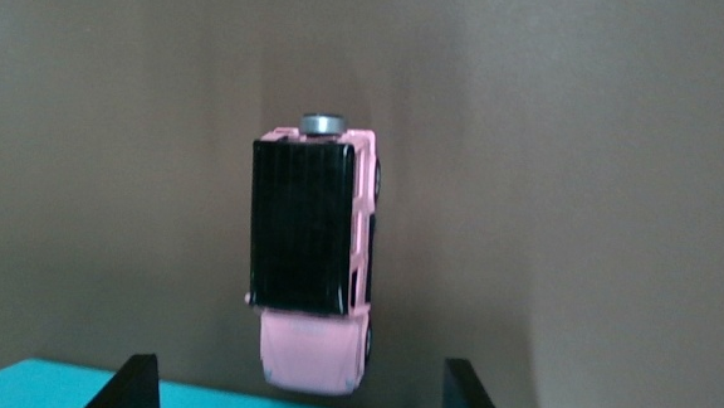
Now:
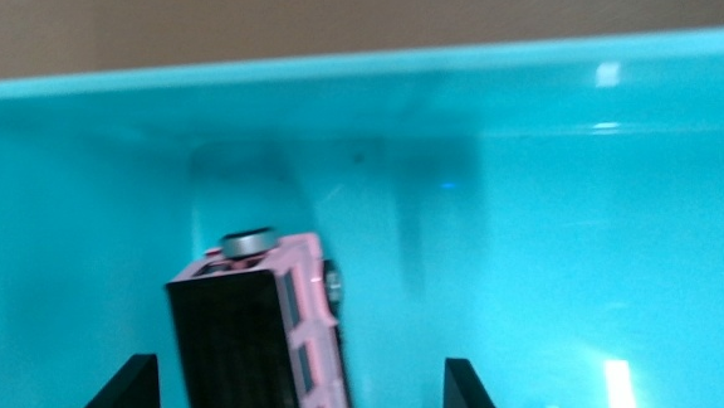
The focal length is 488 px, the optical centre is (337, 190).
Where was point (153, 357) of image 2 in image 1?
on the gripper
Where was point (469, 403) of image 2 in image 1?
on the gripper
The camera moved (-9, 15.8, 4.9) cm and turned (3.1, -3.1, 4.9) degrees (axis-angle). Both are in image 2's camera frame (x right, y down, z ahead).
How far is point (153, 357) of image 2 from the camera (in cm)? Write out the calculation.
Match in image 1: it moves with the camera, so can't triangulate
Depth ≈ 14.9 cm
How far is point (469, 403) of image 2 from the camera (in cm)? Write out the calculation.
Match in image 1: it moves with the camera, so can't triangulate
Depth ≈ 12.0 cm
